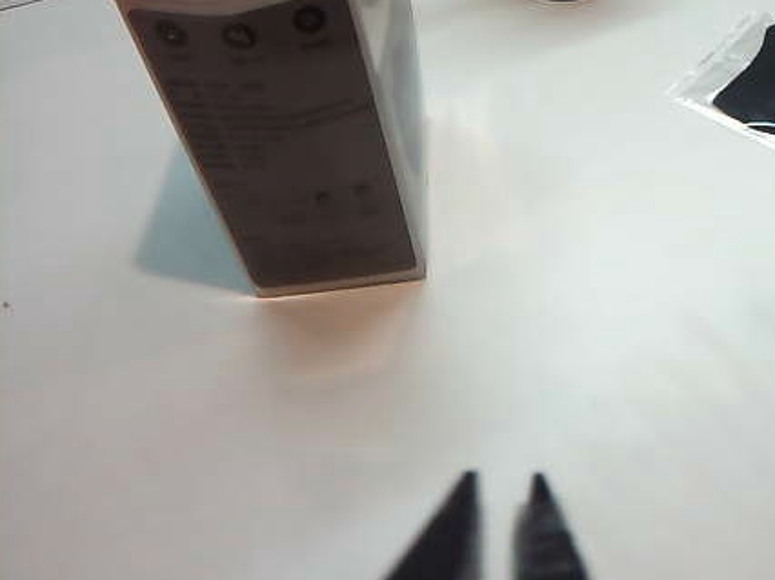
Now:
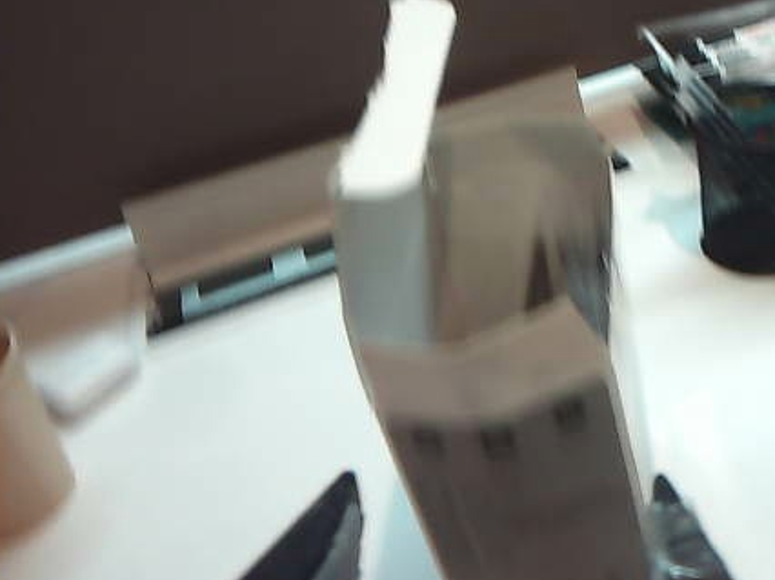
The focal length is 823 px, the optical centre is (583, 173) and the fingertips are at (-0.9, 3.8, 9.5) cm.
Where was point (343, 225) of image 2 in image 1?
out of view
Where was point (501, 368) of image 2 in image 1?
out of view
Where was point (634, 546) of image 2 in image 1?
[382, 157]
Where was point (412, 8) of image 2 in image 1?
out of view
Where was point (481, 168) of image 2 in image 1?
out of view
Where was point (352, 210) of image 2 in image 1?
out of view
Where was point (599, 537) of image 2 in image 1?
[348, 145]
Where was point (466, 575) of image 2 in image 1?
[219, 172]
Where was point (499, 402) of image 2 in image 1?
out of view
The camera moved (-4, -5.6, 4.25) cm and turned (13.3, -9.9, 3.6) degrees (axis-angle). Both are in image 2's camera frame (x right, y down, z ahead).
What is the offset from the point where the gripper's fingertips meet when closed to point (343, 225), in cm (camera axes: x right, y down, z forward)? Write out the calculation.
Same point in image 1: out of view, so can't triangulate
Estimated depth ≈ 22.4 cm
Right of the camera = (x - centre x) * depth / focal length = (343 - 583) * 22.4 / 823 = -6.5 cm
Down from the camera = (y - centre y) * depth / focal length = (225 - 173) * 22.4 / 823 = 1.4 cm
From the fingertips = (right, down, depth) - fingertips = (-6.5, 1.4, 22.4) - (-0.9, 3.8, 9.5) = (-5.6, -2.4, 12.9) cm
Between the fingers? no
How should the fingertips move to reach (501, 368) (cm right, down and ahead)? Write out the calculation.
Same point in image 1: out of view, so can't triangulate
Estimated depth ≈ 24.4 cm
Right of the camera = (x - centre x) * depth / focal length = (501 - 583) * 24.4 / 823 = -2.4 cm
Down from the camera = (y - centre y) * depth / focal length = (368 - 173) * 24.4 / 823 = 5.8 cm
From the fingertips = (right, down, depth) - fingertips = (-2.4, 5.8, 24.4) - (-0.9, 3.8, 9.5) = (-1.5, 2.0, 14.9) cm
Between the fingers? no
